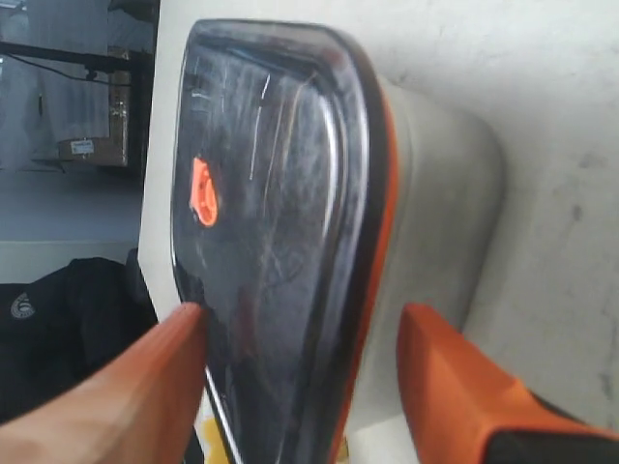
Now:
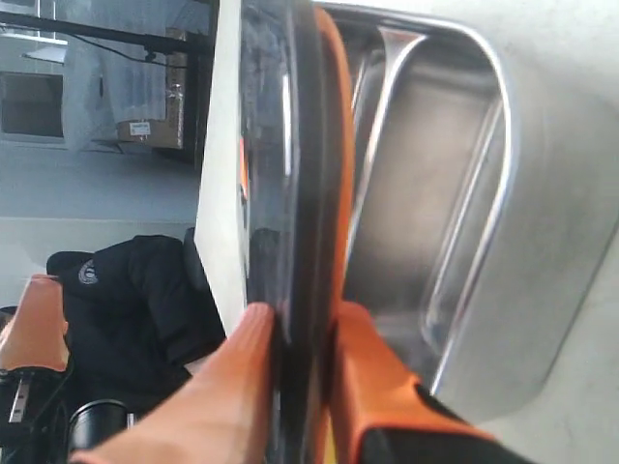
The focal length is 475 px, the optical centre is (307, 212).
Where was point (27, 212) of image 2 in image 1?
out of view
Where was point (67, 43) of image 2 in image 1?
[2, 63]
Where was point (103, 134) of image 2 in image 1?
[43, 154]
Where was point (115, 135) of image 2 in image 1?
[56, 154]
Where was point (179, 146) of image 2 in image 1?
[124, 164]
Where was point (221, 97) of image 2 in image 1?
[164, 115]
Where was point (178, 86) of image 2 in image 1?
[122, 104]
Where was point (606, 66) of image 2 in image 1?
[479, 91]
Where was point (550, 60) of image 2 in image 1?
[438, 85]
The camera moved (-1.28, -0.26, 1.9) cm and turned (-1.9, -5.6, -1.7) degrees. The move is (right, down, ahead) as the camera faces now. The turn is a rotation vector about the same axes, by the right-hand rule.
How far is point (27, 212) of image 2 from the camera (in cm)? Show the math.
Same point in image 1: out of view, so can't triangulate
Depth by eye ≈ 148.3 cm
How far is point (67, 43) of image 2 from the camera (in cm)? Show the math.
Same point in image 1: (2, 63)
Lens distortion: small
With the camera's turn undone = (2, 63) rotated by (1.9, 5.6, 1.7) degrees = (65, 46)
Parallax in y = 46 − 43 = 3 px, too small to triangulate
Depth by eye ≈ 183.2 cm
